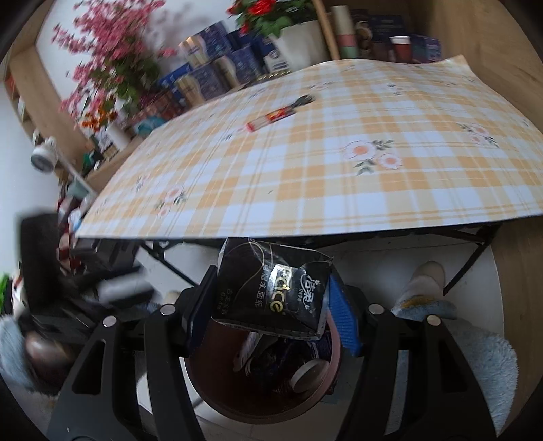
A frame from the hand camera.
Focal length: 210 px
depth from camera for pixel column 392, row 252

Approximately 607 millimetres.

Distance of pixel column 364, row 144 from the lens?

Approximately 219 millimetres.

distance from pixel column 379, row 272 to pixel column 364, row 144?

Approximately 507 millimetres.

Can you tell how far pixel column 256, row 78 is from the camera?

Approximately 756 millimetres.

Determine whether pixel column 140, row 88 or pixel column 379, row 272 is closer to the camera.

Pixel column 379, row 272.

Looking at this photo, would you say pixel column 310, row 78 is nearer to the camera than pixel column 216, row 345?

No.

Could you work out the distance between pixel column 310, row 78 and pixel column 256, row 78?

Approximately 413 millimetres.

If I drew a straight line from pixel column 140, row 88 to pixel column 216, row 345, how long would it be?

Approximately 1278 millimetres.

